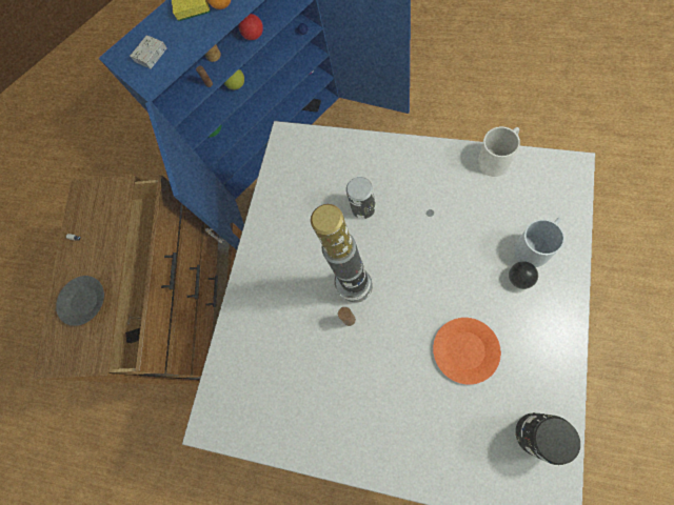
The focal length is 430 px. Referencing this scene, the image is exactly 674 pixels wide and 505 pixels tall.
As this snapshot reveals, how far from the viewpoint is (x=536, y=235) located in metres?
1.068

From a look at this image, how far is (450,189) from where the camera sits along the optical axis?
115.1cm

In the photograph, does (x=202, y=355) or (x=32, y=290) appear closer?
(x=202, y=355)

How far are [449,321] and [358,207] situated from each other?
35.5 cm

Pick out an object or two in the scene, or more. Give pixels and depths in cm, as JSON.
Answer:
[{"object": "can", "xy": [361, 197], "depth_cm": 104.9}, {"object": "plate", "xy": [467, 350], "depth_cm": 101.3}, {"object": "jar", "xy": [548, 438], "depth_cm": 80.7}, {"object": "mug", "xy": [499, 146], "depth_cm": 114.9}]

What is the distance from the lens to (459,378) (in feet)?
3.245

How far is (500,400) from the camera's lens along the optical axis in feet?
3.191

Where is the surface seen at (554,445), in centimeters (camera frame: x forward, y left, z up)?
(80.1, -40.8, -36.2)

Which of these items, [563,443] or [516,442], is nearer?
[563,443]

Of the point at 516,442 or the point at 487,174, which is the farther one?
the point at 487,174

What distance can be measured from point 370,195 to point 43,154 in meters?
2.062

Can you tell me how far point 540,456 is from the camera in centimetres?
81.4

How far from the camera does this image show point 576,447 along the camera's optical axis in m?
0.794

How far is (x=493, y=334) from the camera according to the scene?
1.006 meters

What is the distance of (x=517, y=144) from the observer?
1063mm

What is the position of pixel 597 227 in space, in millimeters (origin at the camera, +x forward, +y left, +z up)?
(1745, -1069, 102)

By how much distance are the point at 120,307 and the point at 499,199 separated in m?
1.158

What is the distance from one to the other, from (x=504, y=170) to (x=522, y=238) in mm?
223
